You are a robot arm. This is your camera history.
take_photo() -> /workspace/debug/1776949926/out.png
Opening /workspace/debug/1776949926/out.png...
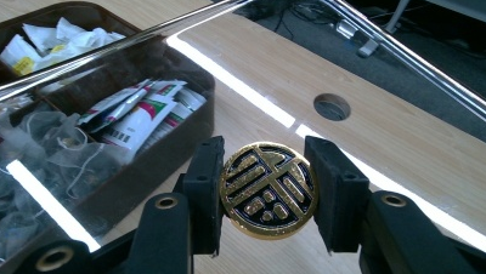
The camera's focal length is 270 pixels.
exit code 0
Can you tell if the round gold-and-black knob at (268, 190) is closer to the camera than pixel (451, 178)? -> yes
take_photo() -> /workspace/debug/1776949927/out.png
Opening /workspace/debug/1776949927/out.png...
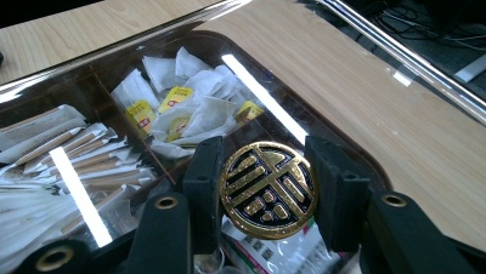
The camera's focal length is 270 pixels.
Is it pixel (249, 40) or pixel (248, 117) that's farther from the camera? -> pixel (249, 40)
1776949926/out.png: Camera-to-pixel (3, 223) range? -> around 0.180 metres
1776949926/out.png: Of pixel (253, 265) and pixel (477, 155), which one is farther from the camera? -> pixel (477, 155)
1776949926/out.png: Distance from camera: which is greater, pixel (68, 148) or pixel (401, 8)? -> pixel (401, 8)
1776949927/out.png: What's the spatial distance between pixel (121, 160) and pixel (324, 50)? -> around 0.302 metres
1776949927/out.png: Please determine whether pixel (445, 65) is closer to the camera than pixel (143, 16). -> no
